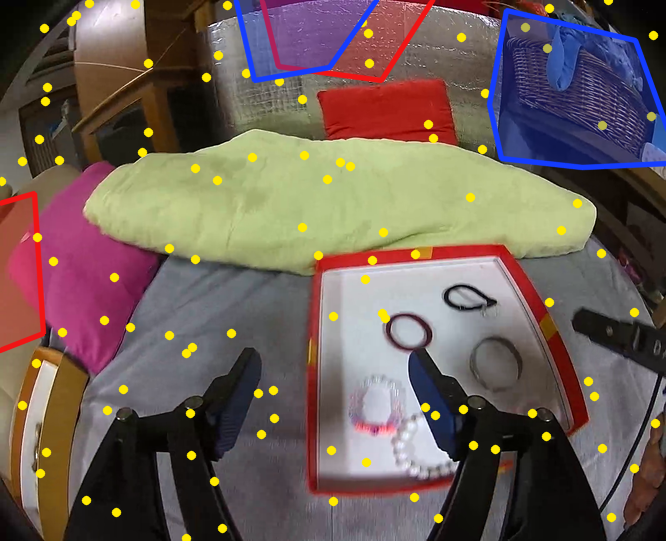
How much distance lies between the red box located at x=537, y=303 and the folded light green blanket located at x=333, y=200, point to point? 11.4 inches
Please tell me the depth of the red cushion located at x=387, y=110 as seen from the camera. 24.3 inches
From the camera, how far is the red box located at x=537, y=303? 9.2 inches
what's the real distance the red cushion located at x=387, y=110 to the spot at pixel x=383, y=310 25.6 inches
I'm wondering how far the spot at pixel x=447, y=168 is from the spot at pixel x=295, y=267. 11.3 inches
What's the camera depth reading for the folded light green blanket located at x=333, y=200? 12.5 inches
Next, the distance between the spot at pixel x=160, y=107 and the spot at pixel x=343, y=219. 27.3 inches
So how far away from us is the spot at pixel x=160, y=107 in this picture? 18.7 inches
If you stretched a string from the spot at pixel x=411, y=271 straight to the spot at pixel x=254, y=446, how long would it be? 10.7 inches
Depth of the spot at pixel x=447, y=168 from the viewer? 13.8 inches
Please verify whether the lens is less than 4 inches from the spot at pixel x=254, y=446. no
